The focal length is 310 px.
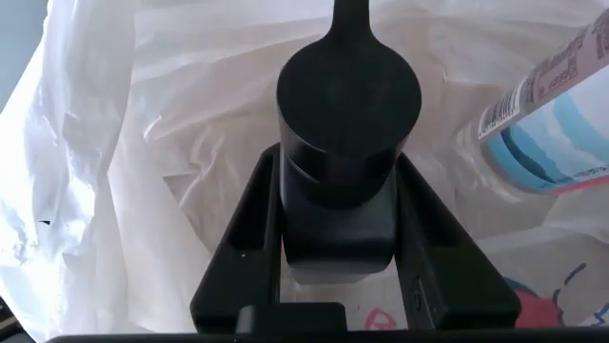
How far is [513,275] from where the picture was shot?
181mm

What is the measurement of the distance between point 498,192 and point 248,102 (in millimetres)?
173

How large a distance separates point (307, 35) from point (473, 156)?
130 mm

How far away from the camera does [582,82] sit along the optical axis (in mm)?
106

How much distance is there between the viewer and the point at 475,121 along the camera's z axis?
183 mm

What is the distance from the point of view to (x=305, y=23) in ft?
0.642

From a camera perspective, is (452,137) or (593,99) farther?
(452,137)

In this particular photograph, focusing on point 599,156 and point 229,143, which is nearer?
point 599,156

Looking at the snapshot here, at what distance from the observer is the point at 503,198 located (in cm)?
19.2

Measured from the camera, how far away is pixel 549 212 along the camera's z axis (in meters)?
0.189

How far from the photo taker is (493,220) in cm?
19.2

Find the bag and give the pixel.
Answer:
(143, 143)

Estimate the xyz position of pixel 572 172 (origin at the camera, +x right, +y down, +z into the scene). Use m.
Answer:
(0.114, 0.001, 0.130)

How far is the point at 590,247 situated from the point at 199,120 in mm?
255

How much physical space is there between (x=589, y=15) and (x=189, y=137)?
259 millimetres

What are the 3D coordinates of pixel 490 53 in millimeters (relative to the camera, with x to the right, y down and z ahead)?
(122, -75, 200)

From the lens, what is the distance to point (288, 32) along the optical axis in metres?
0.199
